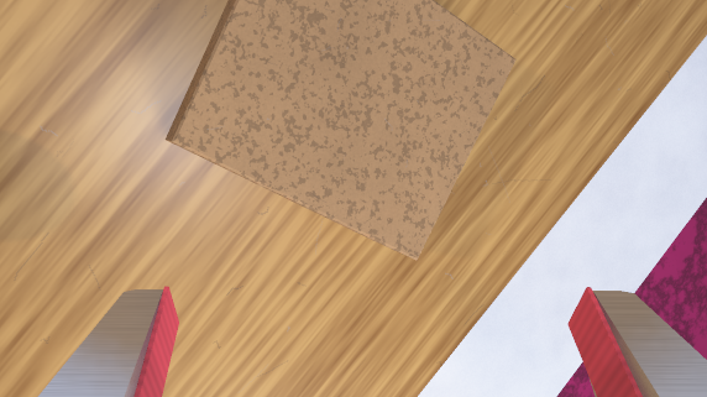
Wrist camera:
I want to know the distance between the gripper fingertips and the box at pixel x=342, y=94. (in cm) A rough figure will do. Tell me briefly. 9cm, roughly.
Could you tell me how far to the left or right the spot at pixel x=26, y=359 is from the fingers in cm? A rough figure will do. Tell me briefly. 12cm to the left, more or less.
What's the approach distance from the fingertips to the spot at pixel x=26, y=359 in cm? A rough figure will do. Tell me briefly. 5cm more.
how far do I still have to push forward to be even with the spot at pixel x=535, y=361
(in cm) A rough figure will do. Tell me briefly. Close to 9cm.
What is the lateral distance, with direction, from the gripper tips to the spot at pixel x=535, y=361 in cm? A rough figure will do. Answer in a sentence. It comes to 10cm to the right.
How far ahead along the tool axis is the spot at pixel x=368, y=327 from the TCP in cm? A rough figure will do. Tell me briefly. Roughly 8cm ahead of the tips.
